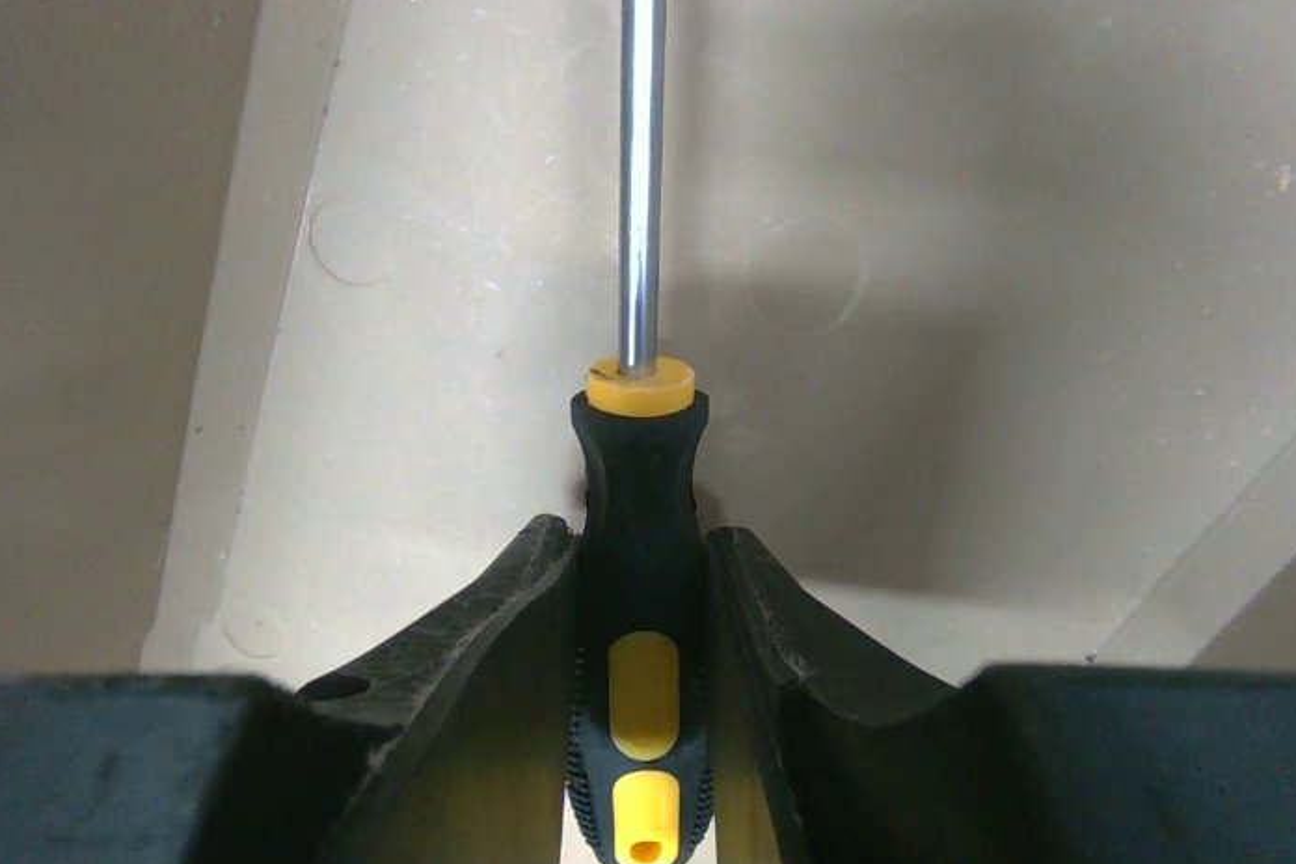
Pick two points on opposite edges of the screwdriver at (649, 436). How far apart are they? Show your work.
True size ≈ 1.9 cm
Endpoints: (578, 436), (699, 436)
Apparent size = 699 − 578 = 121 px
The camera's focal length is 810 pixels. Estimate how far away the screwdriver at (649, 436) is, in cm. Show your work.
Distance from the camera = focal length × true size / apparent size = 810 × 1.9 / 121 = 12.7 cm
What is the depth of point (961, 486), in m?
0.145
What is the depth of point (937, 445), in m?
0.141
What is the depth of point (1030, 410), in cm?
13.7
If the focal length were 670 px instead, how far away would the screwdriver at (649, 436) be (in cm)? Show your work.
Distance from the camera = focal length × true size / apparent size = 670 × 1.9 / 121 = 10.5 cm
